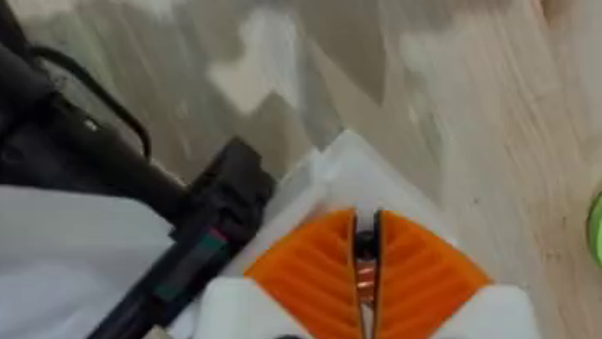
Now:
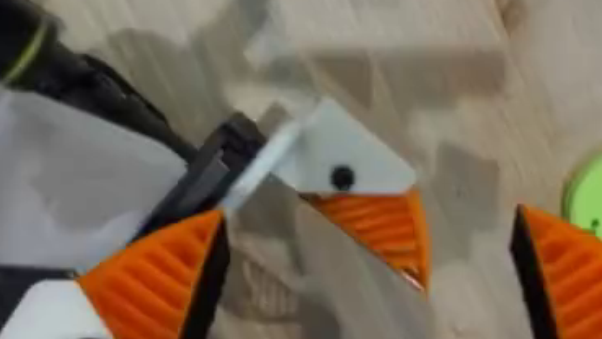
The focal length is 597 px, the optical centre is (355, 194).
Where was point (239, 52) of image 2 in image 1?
[232, 28]
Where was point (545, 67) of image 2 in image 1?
[586, 65]
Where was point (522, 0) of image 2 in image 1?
out of view
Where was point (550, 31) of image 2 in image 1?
[597, 24]
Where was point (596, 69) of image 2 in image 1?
out of view
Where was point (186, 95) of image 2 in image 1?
[168, 75]
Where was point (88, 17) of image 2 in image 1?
out of view
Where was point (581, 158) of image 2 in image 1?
out of view
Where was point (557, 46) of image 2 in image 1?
out of view
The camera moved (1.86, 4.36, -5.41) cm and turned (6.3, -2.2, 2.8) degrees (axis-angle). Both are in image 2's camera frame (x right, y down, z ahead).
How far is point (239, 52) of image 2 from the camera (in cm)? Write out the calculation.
In image 1: (232, 28)
Lens distortion: small
With the camera's turn undone = (232, 28) rotated by (-6.3, 2.2, -2.8) degrees = (252, 103)
Parallax in y = 103 − 52 = 51 px
Pixels from centre = 103 − 194 = -91 px
Depth = (focal length × move down − pixels from centre × move ahead) ÷ parallax = (597 × 4.36 − (-91) × (-5.41)) ÷ 51 = (2602.92 − 492.31) ÷ 51 = 2110.61 ÷ 51 = 41.4 cm
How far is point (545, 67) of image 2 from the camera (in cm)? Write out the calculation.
In image 1: (586, 65)
Lens distortion: small
With the camera's turn undone = (586, 65) rotated by (-6.3, 2.2, -2.8) degrees = (603, 119)
Parallax in x = 603 − 545 = 58 px
Pixels from centre = 603 − 355 = 248 px
Depth = (focal length × move right − pixels from centre × move ahead) ÷ parallax = (597 × 1.86 − 248 × (-5.41)) ÷ 58 = (1110.42 − (-1341.68)) ÷ 58 = 2452.1 ÷ 58 = 42.3 cm
